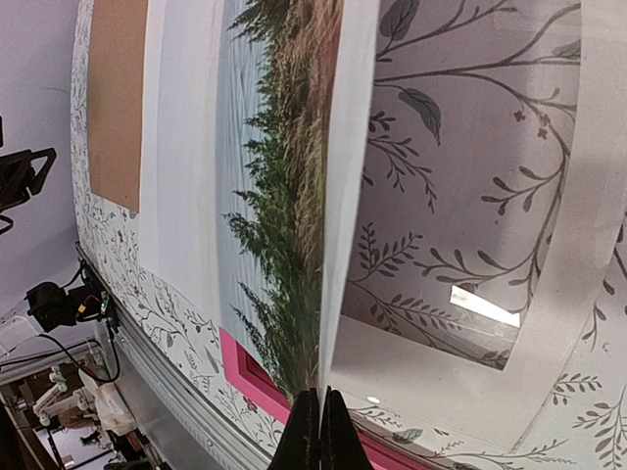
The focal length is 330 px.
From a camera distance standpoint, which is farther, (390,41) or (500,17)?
(390,41)

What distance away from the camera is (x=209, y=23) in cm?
18.7

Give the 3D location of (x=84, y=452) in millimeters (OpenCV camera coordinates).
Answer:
(-2666, 2539, 2631)

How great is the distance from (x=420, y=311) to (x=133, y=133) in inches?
12.55

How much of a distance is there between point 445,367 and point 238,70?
19.1cm

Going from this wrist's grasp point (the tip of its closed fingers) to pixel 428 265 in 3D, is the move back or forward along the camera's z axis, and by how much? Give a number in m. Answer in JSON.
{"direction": "forward", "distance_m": 0.045}

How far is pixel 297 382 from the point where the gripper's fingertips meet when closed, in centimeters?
6.8

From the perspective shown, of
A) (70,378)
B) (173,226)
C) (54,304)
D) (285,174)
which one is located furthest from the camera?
(70,378)

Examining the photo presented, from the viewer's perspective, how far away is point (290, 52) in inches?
5.50

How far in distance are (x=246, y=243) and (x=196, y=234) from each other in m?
0.078

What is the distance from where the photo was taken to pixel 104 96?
14.30 inches

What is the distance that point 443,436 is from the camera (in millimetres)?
148

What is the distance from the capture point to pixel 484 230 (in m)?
0.120

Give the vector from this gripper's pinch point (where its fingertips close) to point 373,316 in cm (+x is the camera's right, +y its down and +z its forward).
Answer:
(2.8, -1.0, 7.0)

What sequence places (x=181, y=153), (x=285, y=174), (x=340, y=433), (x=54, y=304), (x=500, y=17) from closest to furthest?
(x=340, y=433) → (x=500, y=17) → (x=285, y=174) → (x=181, y=153) → (x=54, y=304)

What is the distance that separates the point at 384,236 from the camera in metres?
0.150

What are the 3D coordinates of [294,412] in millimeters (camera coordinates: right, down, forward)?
(-5, 46, 77)

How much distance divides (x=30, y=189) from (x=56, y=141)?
305mm

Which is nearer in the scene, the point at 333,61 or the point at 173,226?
the point at 333,61

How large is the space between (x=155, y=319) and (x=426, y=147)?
1.228 feet

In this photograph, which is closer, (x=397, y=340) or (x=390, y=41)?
(x=390, y=41)

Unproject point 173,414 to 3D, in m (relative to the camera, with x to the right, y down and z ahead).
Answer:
(-0.226, 0.290, 0.447)

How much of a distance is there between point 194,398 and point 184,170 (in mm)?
280

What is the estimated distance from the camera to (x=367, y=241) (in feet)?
0.512

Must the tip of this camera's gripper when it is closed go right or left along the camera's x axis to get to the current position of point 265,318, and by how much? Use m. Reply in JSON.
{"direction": "left", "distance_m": 0.028}

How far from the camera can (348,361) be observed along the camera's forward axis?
18.0 centimetres

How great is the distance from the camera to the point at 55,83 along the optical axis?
0.538 metres
